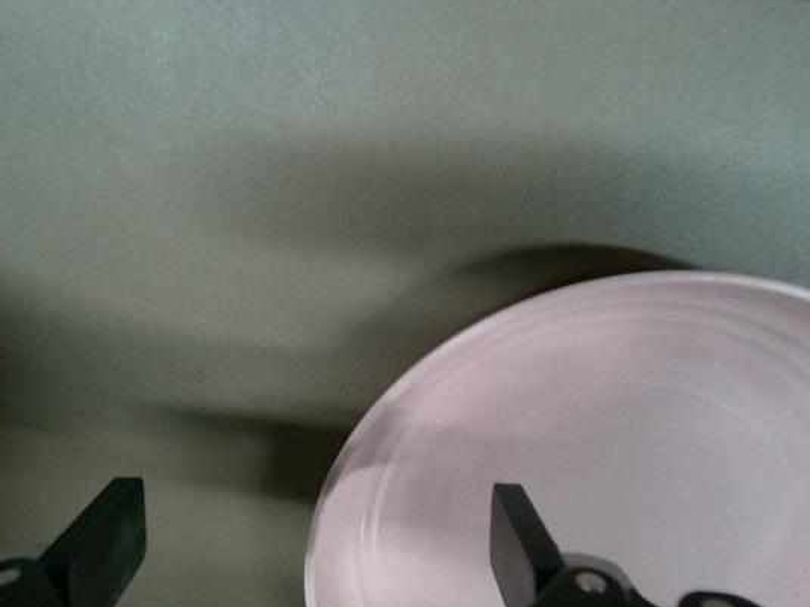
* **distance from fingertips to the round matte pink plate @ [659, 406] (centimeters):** 10.8
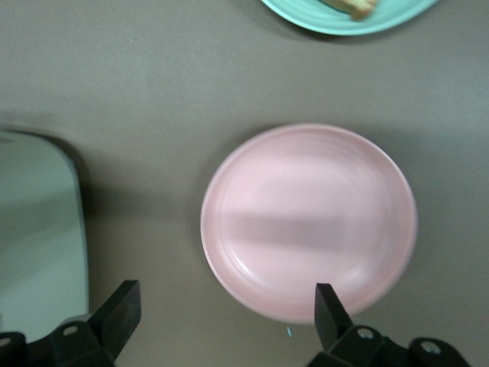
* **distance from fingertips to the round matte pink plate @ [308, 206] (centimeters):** 15.2
